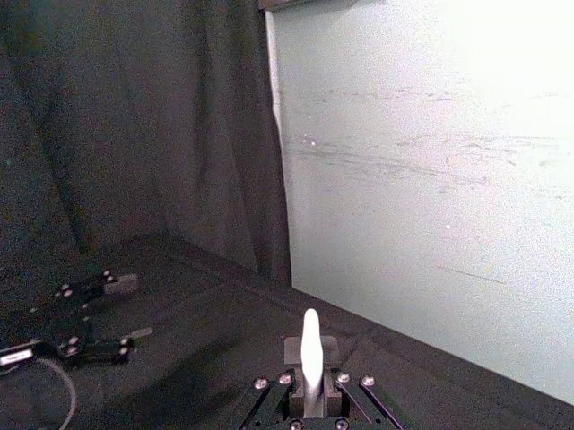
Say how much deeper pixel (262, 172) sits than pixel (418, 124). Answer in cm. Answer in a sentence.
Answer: The camera's distance to pixel (262, 172) is greater than its distance to pixel (418, 124) by 22.7 centimeters.
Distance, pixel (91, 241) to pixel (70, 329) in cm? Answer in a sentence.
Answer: Going straight from pixel (91, 241) to pixel (70, 329) covers 51.2 centimeters.
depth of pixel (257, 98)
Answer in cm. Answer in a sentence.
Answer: The range from the camera to pixel (257, 98) is 83.2 centimeters.
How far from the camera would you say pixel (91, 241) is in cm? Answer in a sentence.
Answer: The z-distance from the camera to pixel (91, 241) is 78.8 centimeters.
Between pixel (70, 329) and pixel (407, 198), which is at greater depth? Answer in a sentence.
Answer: Of pixel (70, 329) and pixel (407, 198), the more remote from the camera is pixel (407, 198).
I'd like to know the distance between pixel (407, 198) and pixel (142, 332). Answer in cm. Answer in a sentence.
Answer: The direct distance between pixel (407, 198) and pixel (142, 332) works out to 57.0 centimeters.
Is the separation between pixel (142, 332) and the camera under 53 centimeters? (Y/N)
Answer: Y.
